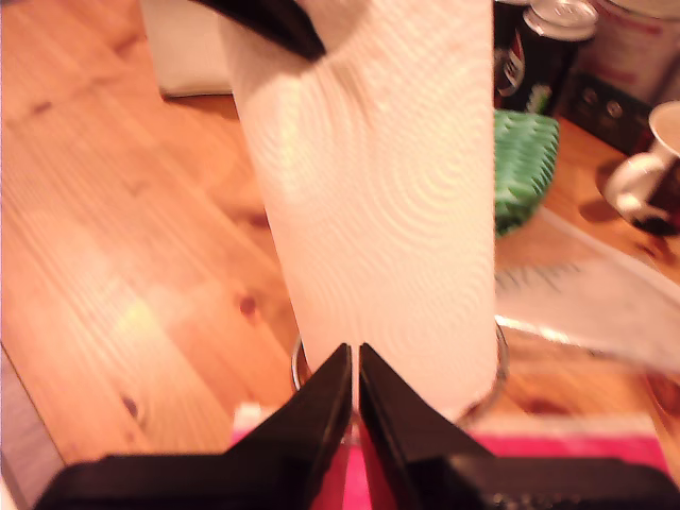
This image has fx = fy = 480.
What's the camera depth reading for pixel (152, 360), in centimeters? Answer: Depth: 31.9 centimetres.
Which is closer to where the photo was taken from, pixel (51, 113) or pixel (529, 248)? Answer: pixel (529, 248)
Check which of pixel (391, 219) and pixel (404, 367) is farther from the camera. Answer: Pixel (404, 367).
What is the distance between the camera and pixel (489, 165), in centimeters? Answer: Somewhere near 19.1 centimetres.
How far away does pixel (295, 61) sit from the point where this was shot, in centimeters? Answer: 16.7 centimetres, roughly.
